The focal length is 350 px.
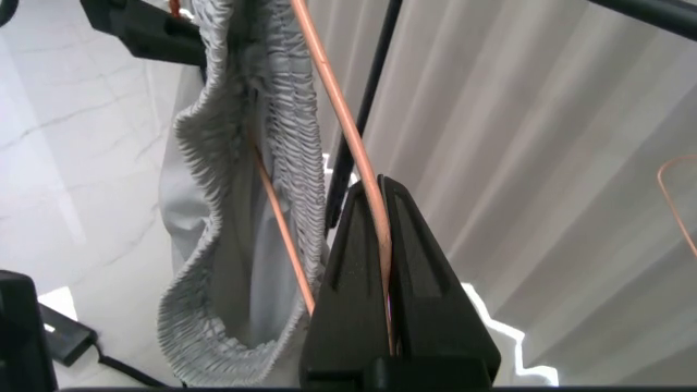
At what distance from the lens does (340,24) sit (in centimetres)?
155.2

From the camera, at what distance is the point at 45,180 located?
1382mm

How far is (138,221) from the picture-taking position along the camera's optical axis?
53.17 inches

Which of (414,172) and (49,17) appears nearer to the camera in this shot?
(414,172)

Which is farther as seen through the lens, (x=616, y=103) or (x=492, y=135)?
(x=492, y=135)

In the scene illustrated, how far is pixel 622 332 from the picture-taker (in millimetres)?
1009

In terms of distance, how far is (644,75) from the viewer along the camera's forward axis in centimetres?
81.5

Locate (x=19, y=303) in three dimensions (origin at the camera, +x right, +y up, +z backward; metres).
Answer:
(-0.393, -0.128, -0.413)

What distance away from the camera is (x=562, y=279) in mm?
1113

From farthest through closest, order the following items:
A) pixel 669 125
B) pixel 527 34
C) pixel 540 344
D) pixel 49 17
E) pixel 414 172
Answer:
pixel 49 17
pixel 414 172
pixel 540 344
pixel 527 34
pixel 669 125

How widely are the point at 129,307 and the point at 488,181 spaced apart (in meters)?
1.262

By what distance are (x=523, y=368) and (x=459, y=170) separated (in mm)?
749

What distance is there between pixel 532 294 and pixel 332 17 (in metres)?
1.390

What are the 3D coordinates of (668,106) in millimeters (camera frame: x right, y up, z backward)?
(737, 208, -797)

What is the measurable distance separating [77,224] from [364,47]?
131.1 cm

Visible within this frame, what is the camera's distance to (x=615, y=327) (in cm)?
102.0

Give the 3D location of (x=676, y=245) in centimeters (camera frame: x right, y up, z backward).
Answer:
(81.1, -12.0, -85.4)

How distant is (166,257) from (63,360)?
409 millimetres

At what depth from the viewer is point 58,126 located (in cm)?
161.8

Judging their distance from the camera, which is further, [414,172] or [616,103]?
[414,172]

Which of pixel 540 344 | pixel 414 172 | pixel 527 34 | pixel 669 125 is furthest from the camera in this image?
pixel 414 172

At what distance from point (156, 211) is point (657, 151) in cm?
162.2

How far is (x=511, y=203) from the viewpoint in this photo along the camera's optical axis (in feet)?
3.872
